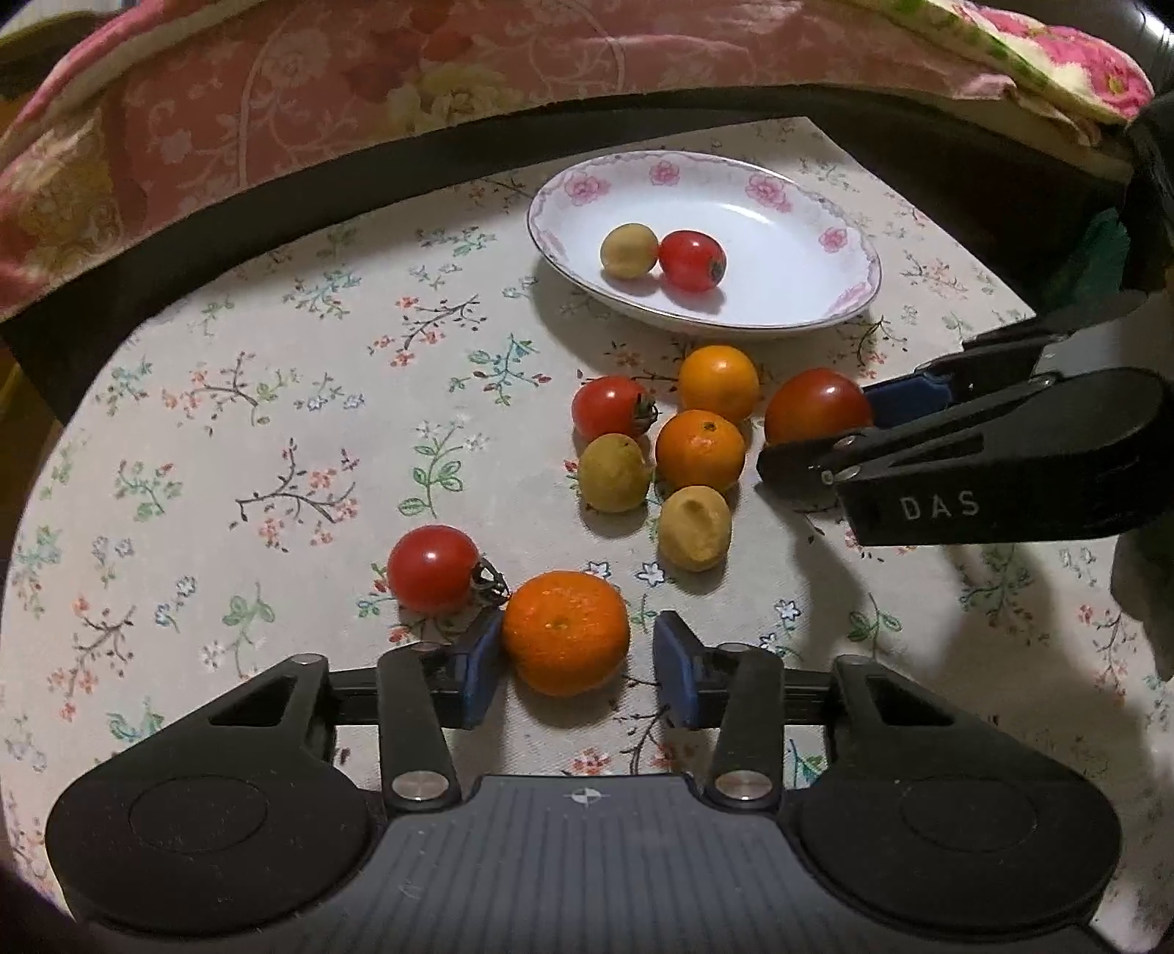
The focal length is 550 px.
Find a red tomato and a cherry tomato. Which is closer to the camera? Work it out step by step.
Red tomato: at (690, 260), depth: about 23.4 cm
Cherry tomato: at (434, 561), depth: about 15.5 cm
Depths: 15.5 < 23.4
Closer to the camera: cherry tomato
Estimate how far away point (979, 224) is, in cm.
55.3
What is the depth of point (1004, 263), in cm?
64.8
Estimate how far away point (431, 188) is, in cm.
30.6
